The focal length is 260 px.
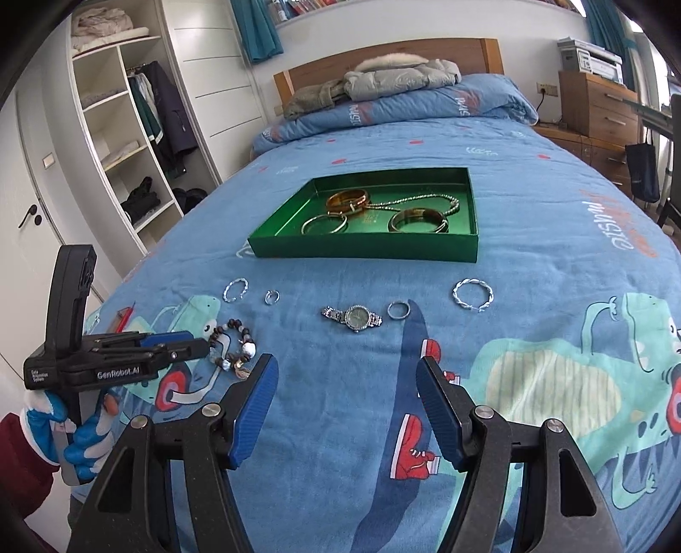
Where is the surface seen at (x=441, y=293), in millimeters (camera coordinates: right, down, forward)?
(89, 3, 236)

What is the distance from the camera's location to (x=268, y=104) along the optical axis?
1632mm

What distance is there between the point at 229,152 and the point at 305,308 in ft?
5.440

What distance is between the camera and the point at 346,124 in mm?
1150

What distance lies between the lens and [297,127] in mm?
1218

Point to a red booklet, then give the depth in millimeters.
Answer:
(124,317), 394 millimeters

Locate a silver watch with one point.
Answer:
[355,317]

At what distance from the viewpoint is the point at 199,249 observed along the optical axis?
0.477m

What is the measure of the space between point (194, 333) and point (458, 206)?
39.3 centimetres

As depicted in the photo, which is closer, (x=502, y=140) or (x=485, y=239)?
(x=485, y=239)

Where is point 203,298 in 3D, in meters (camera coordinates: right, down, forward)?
(-0.206, 0.012, 0.339)

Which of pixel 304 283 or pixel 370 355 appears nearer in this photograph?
pixel 370 355

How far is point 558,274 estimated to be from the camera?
0.209 metres

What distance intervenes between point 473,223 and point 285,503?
319mm

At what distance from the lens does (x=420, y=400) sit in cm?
17.3

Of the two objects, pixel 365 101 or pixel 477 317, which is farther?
pixel 365 101

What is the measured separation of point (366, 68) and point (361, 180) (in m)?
1.175

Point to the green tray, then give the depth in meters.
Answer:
[362,251], 0.297 meters

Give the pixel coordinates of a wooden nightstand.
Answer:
(596, 98)

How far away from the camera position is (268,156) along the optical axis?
3.661 feet

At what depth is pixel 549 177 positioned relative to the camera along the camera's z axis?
0.376m
